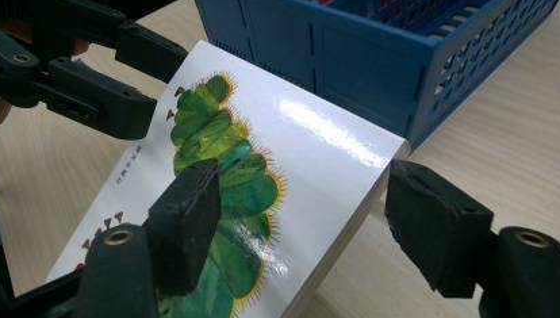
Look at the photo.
[INFO] the surface at (264, 194) z distance from camera: 102 mm
[INFO] cover (x, y): (315, 138)
[INFO] the surface at (277, 259) z distance from camera: 93 mm
